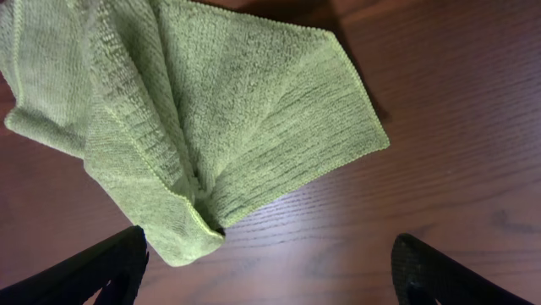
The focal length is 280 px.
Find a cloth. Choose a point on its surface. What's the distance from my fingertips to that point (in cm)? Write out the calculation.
Where the fingertips would meet: pixel (267, 252), depth ≈ 9.5 cm
Cloth: pixel (201, 98), depth ≈ 18.6 cm
Ahead = object depth - fingertip depth = 18.6 - 9.5 = 9.1 cm
Right of the fingertips ≈ -4.5 cm
Down from the fingertips ≈ -7.0 cm
Total distance = √(ahead² + right² + down²) = √(9.1² + (-4.5)² + (-7.0)²) = 12.3 cm
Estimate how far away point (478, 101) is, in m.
0.191
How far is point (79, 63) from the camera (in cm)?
18.1
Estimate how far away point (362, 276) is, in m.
0.273
